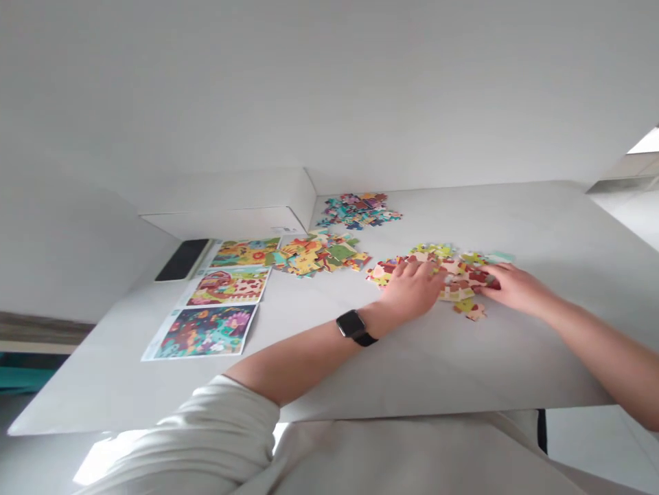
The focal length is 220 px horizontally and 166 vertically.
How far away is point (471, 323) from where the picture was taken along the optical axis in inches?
13.39

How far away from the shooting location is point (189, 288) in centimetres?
60.1

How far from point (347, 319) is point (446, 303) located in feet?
0.70

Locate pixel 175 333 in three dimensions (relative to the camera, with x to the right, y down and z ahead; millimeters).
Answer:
(-294, 228, 513)

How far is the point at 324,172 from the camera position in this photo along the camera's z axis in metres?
0.77

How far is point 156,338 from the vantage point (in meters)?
0.52

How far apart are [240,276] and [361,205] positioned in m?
0.41

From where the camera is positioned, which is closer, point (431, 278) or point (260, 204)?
point (431, 278)

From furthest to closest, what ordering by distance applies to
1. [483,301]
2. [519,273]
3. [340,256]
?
[340,256] > [483,301] > [519,273]

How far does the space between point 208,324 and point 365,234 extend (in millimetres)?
426

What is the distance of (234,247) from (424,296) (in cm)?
53.1

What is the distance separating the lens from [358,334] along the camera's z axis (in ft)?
0.99

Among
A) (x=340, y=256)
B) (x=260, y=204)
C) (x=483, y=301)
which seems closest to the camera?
(x=483, y=301)

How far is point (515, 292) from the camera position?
29.0 centimetres

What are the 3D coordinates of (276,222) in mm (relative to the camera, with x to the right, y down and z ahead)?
(-134, -87, 643)

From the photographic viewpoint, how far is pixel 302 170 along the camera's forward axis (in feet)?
2.14

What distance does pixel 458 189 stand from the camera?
0.63m

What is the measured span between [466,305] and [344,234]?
1.236ft

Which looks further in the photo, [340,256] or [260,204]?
[260,204]

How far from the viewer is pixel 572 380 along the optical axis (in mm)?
232

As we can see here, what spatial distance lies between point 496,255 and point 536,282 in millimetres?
167

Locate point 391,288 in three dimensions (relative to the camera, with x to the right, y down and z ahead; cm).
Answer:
(10.5, 9.3, 35.1)
